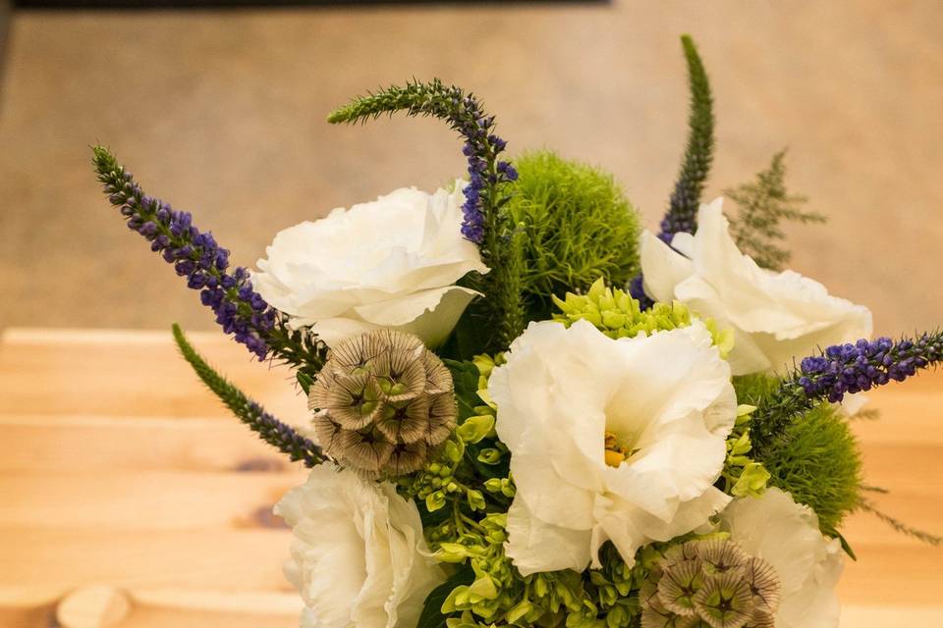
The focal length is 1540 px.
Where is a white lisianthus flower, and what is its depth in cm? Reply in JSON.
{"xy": [610, 441], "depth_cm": 46.4}
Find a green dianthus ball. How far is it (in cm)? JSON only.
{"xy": [571, 228], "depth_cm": 51.3}
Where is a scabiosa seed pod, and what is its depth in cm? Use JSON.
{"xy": [383, 402], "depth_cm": 43.0}
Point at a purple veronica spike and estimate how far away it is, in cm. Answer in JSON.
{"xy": [191, 257], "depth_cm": 45.7}
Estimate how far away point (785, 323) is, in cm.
49.1
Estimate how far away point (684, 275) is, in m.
0.501
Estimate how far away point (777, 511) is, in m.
0.469
